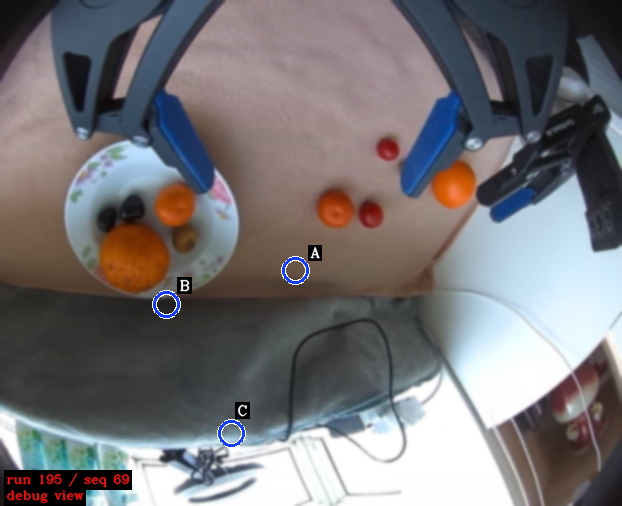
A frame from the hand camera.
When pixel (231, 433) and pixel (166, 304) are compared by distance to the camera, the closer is pixel (231, 433).
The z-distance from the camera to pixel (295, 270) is 32.9 cm.
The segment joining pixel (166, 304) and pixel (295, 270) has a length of 17.6 cm.
